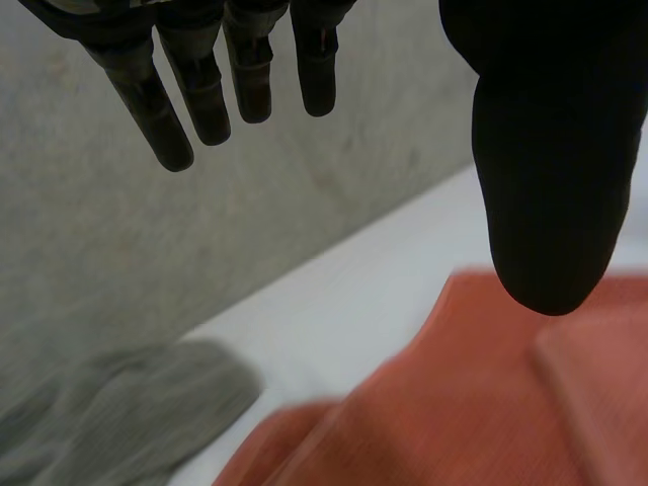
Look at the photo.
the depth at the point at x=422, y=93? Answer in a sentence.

That's 74.0 centimetres.

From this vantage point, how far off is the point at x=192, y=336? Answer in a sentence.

Its depth is about 60.2 centimetres.

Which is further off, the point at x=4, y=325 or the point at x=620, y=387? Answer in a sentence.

The point at x=4, y=325 is more distant.

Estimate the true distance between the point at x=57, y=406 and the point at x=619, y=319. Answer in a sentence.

It comes to 48.4 centimetres.

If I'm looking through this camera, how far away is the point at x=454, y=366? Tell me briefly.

About 29.2 centimetres.

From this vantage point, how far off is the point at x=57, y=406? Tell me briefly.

37.8 centimetres.

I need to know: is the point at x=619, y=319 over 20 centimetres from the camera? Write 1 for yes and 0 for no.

1

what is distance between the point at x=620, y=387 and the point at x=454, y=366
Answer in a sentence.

I'd say 9.9 centimetres.

